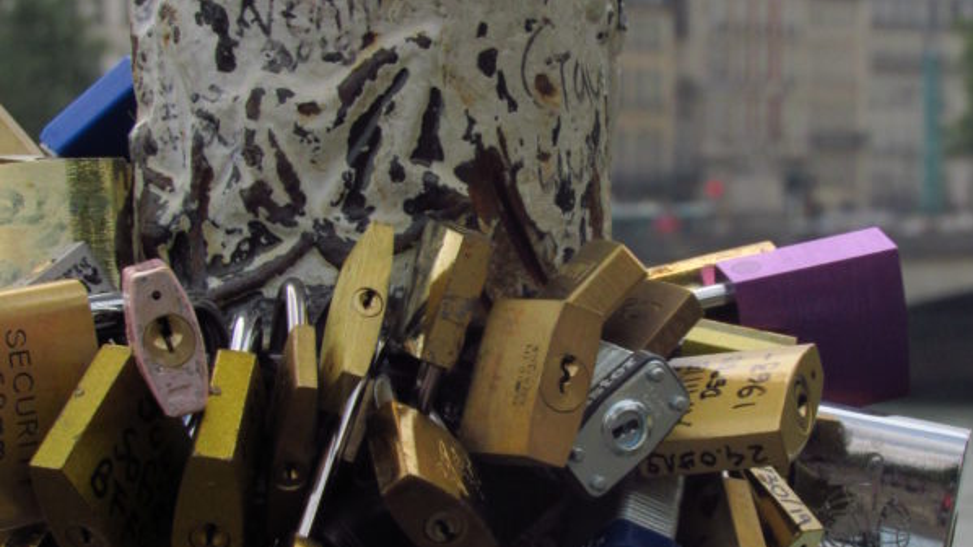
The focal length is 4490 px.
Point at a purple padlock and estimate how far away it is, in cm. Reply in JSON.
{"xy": [829, 308], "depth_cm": 92.8}
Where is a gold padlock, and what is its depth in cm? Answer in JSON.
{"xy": [218, 482], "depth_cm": 81.0}
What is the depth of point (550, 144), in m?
0.869
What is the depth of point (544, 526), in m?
0.854
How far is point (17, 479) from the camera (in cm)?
81.9
